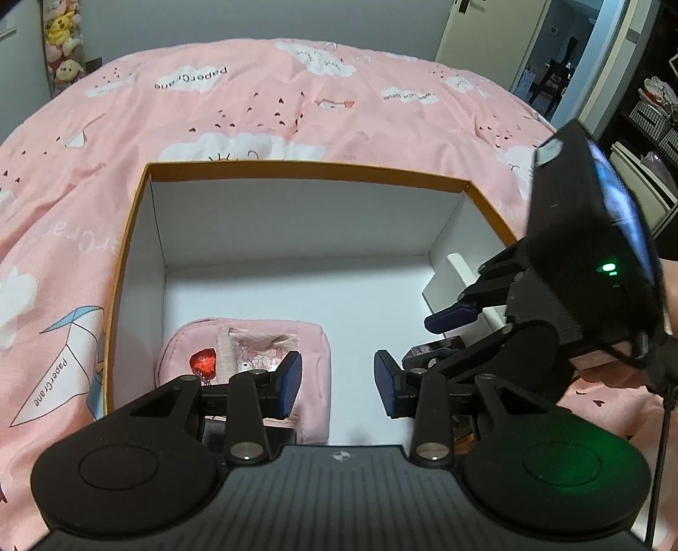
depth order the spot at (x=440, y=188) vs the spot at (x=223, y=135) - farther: The spot at (x=223, y=135).
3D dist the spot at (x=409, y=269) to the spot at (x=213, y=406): 11.2 inches.
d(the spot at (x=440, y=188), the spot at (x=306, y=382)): 8.5 inches.
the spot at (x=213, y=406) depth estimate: 3.5 inches.
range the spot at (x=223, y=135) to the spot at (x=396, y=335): 13.8 inches.
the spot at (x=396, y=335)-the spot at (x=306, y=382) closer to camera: The spot at (x=306, y=382).
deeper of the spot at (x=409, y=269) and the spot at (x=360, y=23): The spot at (x=360, y=23).
